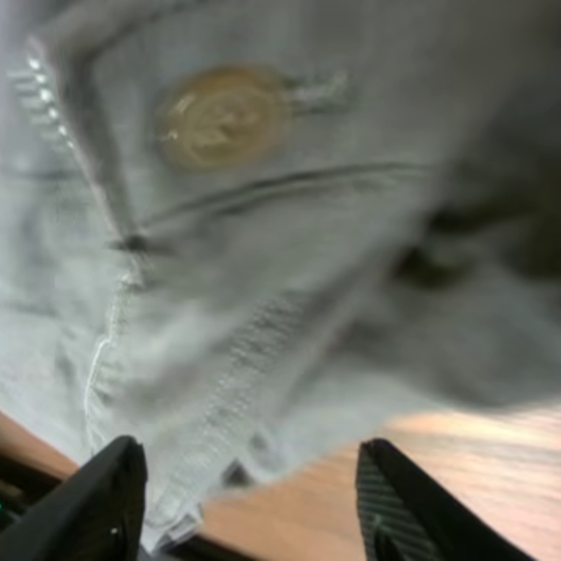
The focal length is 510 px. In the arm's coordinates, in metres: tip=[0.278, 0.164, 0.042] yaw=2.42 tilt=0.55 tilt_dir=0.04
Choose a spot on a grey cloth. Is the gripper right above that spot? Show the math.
Grey cloth: at (234, 340)
Going straight down, the gripper lands at: (337, 273)
Gap right in the image ≈ -0.029 m
Gap up in the image ≈ -0.040 m
Image right, in the arm's axes = (cos(yaw), sin(yaw)) = (cos(2.42), sin(2.42)) = (-0.751, 0.661)
Image up, in the arm's axes = (-sin(yaw), cos(yaw)) = (-0.661, -0.751)
Move = gap right · image right + gap up · image up = -0.029 · (-0.751, 0.661) + (-0.040) · (-0.661, -0.751) = (0.048, 0.011) m
Goal = tip + move = (0.278, 0.164) + (0.048, 0.011) = (0.326, 0.175) m
Length of the move = √(0.048² + 0.011²) = 0.049 m
Lined up (within 0.02 m)? 0.049 ≥ 0.02, so no
